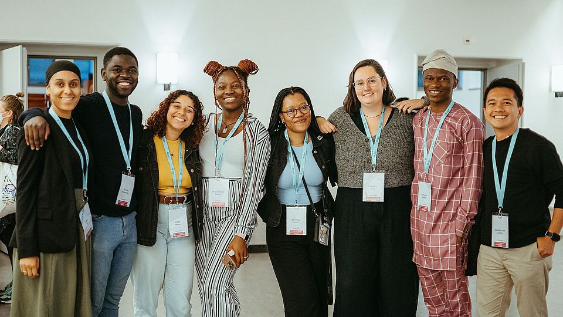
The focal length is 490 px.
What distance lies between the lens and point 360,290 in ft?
9.69

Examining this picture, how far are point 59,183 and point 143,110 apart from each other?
369 centimetres

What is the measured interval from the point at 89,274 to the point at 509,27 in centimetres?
641

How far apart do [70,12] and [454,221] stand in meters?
4.92

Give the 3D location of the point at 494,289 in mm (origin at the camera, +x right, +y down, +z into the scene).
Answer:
(1223, 749, 2801)

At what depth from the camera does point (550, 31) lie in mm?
6898

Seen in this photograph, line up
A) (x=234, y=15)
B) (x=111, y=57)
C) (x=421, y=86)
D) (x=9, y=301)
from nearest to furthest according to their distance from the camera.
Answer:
(x=111, y=57), (x=9, y=301), (x=234, y=15), (x=421, y=86)

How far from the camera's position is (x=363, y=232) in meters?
2.89

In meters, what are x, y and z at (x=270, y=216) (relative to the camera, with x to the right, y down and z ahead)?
(-0.07, 0.36, 3.01)

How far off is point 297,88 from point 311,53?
3.32 metres

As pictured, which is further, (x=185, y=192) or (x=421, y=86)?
(x=421, y=86)

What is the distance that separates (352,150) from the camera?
2.98 metres

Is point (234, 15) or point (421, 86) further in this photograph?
point (421, 86)

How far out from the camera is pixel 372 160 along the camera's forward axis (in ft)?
9.58

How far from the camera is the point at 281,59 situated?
617 centimetres

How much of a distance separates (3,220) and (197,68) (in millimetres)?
2902

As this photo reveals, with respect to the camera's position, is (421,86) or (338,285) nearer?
(338,285)

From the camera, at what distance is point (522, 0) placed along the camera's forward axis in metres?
6.79

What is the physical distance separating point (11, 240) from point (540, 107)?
6790 millimetres

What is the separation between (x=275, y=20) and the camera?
613 cm

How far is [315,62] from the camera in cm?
625

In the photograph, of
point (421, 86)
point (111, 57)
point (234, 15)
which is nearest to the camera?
point (111, 57)

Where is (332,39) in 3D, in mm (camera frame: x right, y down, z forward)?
(660, -1536, 6281)
